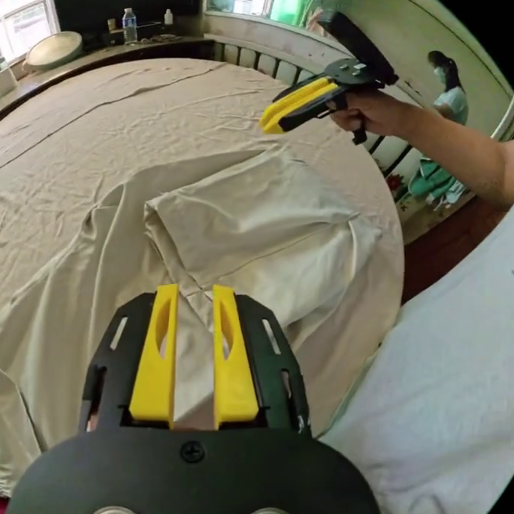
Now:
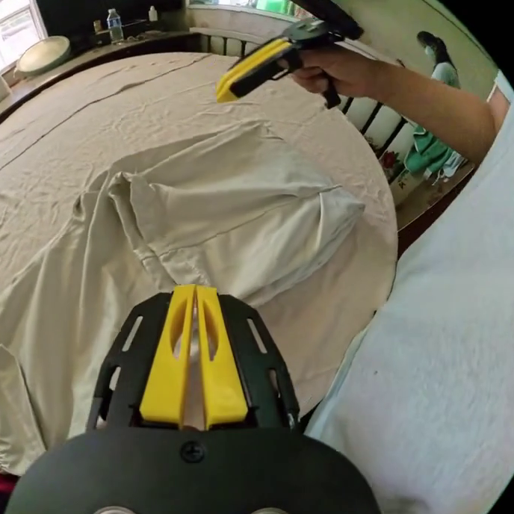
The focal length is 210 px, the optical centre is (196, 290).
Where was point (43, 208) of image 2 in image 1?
[47, 218]
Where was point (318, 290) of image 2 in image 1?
[332, 326]
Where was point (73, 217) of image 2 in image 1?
[82, 234]
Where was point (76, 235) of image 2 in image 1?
[86, 255]
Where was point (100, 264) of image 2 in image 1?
[114, 290]
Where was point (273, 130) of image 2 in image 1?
[293, 152]
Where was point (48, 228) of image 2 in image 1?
[52, 241]
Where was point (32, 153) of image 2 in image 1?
[37, 153]
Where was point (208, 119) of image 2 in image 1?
[226, 134]
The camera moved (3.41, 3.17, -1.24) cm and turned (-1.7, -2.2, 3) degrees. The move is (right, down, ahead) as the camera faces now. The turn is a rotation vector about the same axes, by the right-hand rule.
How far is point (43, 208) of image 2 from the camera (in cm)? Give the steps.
Match in image 1: (47, 218)
Lens distortion: too large to triangulate
Depth ~ 31.1 cm
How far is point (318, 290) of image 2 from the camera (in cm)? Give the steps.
Match in image 1: (332, 326)
Lens distortion: too large to triangulate
Depth ~ 26.4 cm
